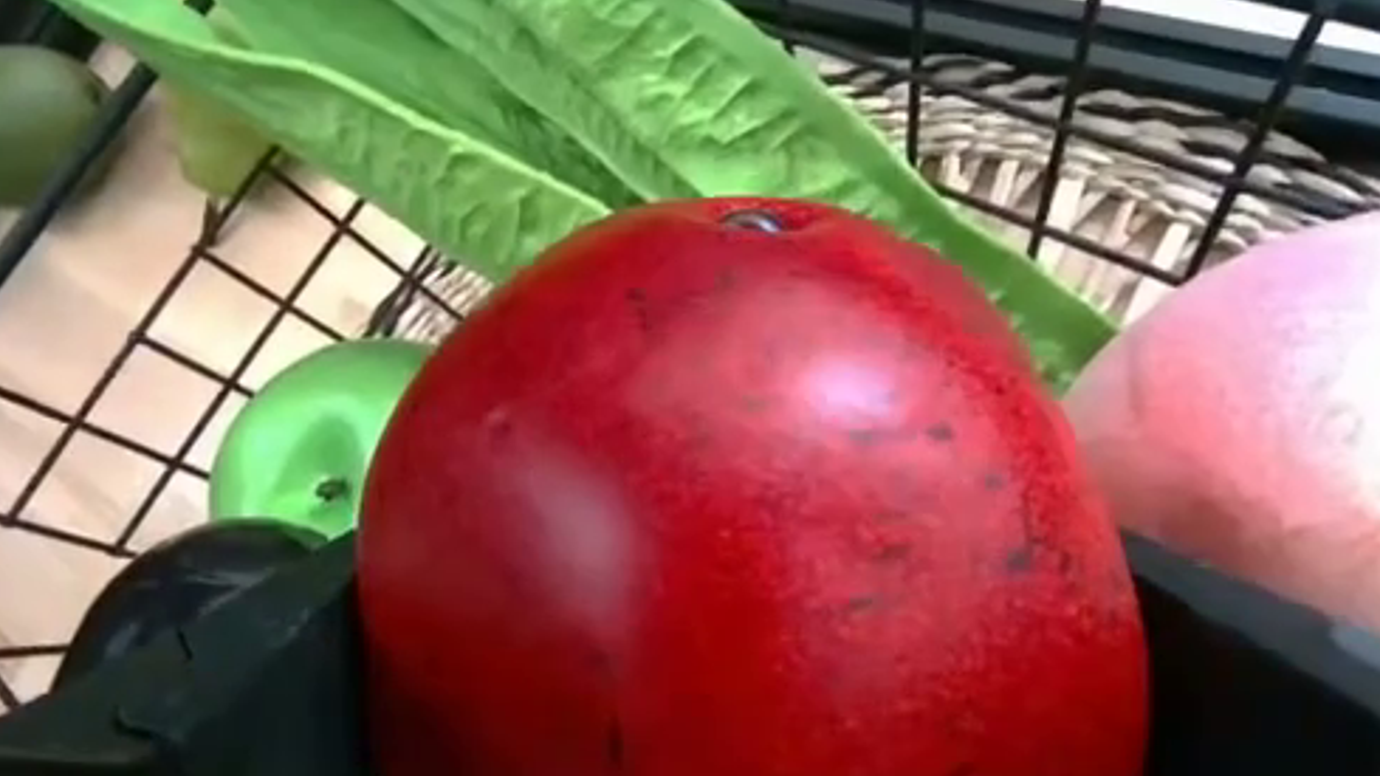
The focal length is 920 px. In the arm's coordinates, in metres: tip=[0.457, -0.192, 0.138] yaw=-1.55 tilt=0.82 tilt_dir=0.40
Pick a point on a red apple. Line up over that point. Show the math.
Red apple: at (752, 605)
Where the gripper would land: (731, 545)
Error right in the picture ≈ 0.013 m
Error up in the picture ≈ -0.013 m
Picture right, in the arm's axes = (cos(yaw), sin(yaw)) = (cos(-1.55), sin(-1.55)) = (0.021, -1.000)
Picture up, in the arm's axes = (-sin(yaw), cos(yaw)) = (1.000, 0.021)
Move = error right * picture right + error up * picture up = 0.013 * (0.021, -1.000) + (-0.013) * (1.000, 0.021) = (-0.013, -0.013) m
New position = tip + move = (0.457, -0.192) + (-0.013, -0.013) = (0.444, -0.205) m
Length of the move = sqrt((-0.013)^2 + (-0.013)^2) = 0.018 m
Lined up to begin with (within 0.02 m)? 0.018 < 0.02, so yes
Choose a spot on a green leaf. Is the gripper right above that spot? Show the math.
Green leaf: at (489, 207)
Where the gripper would land: (731, 545)
Error right in the picture ≈ -0.053 m
Error up in the picture ≈ 0.075 m
Picture right, in the arm's axes = (cos(yaw), sin(yaw)) = (cos(-1.55), sin(-1.55)) = (0.021, -1.000)
Picture up, in the arm's axes = (-sin(yaw), cos(yaw)) = (1.000, 0.021)
Move = error right * picture right + error up * picture up = -0.053 * (0.021, -1.000) + 0.075 * (1.000, 0.021) = (0.074, 0.055) m
New position = tip + move = (0.457, -0.192) + (0.074, 0.055) = (0.531, -0.137) m
Length of the move = sqrt(0.074^2 + 0.055^2) = 0.092 m
Lined up (within 0.02 m)? 0.092 >= 0.02, so no
